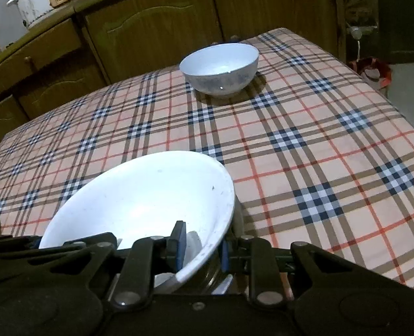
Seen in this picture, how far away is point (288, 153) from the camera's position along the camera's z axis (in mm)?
268

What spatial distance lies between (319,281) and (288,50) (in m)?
0.512

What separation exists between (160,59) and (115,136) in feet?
1.271

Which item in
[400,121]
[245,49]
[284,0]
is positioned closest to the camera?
[400,121]

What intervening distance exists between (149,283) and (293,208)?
0.605 feet

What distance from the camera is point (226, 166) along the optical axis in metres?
0.276

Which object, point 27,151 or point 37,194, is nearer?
point 37,194

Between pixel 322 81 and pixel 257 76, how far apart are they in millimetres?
119

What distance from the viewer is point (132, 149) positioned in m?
0.344

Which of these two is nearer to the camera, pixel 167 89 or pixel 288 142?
pixel 288 142

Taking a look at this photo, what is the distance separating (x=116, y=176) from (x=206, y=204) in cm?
8.6

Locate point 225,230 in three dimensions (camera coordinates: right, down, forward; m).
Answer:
(0.009, 0.030, 0.112)

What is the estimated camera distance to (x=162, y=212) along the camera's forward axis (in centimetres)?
18.7

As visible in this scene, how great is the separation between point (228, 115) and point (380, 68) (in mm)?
955

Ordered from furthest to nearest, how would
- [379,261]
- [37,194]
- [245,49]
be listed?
[245,49] → [37,194] → [379,261]

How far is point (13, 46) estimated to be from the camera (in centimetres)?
55.2

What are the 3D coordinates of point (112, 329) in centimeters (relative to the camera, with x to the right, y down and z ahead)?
(-2.1, 3.7, 4.3)

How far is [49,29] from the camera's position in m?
0.537

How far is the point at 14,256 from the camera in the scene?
0.302ft

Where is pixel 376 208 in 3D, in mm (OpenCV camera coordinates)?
(162, 38, 189)

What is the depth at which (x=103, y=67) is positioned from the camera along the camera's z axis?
0.664 meters

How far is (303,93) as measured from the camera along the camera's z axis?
1.123 ft

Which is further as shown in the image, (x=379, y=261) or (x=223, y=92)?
(x=223, y=92)
